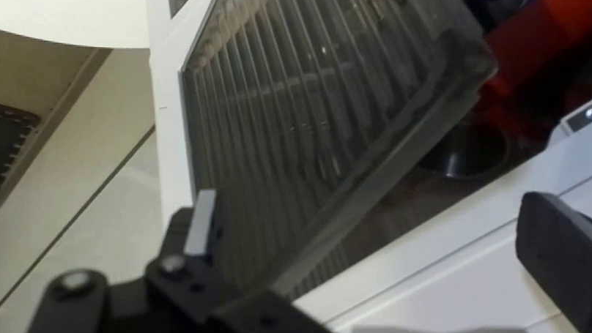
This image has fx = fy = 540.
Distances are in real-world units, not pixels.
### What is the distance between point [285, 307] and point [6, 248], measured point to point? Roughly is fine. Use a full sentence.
As the crow flies, point [285, 307] to point [6, 248] is 1986 millimetres.

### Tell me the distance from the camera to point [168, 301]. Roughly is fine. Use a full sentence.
The range from the camera to point [168, 301] is 106 millimetres.

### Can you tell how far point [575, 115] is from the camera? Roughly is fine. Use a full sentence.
Looking through the camera, point [575, 115] is about 183 millimetres away.

